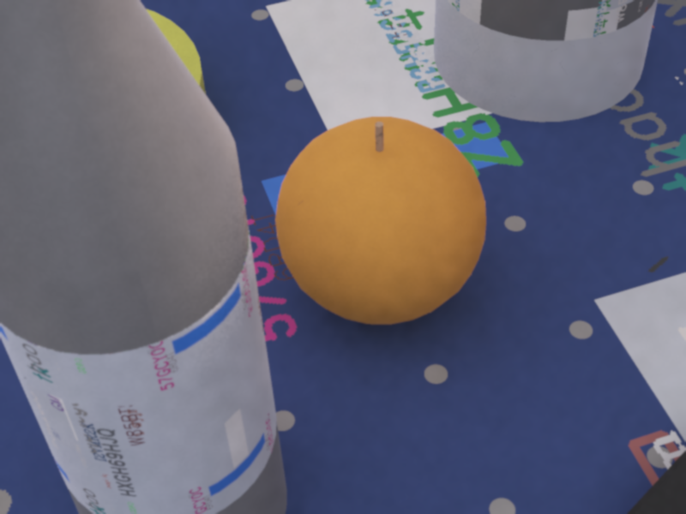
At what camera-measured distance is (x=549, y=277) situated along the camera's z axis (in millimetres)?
385

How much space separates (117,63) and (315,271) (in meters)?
0.155

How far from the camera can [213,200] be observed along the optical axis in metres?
0.217

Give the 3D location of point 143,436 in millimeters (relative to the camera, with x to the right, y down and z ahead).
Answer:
(-45, 41, 249)

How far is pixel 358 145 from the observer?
341mm

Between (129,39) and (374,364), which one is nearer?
(129,39)

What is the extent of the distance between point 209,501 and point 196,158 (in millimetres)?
105

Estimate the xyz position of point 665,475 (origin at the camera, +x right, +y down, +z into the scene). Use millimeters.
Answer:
(94, 63, 320)

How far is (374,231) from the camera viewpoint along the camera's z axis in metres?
0.329

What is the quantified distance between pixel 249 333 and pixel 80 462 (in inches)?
2.07

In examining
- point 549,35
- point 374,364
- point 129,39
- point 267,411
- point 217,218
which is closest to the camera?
point 129,39

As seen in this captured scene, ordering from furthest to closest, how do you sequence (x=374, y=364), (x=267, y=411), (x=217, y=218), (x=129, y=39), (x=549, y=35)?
(x=549, y=35), (x=374, y=364), (x=267, y=411), (x=217, y=218), (x=129, y=39)

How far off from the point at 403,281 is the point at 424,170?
0.113 feet

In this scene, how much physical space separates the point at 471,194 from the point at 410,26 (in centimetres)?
16.1

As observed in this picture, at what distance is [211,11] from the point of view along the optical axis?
1.625ft

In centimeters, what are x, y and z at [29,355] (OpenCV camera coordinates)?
(-6.6, 2.1, 23.3)

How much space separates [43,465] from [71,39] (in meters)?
0.192

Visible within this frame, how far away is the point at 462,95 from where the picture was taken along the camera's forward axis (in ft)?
1.473

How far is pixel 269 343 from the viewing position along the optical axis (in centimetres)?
37.0

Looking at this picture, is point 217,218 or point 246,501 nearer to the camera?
point 217,218

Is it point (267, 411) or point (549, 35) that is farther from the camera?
point (549, 35)

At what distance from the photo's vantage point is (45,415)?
255mm

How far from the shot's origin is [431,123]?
440mm
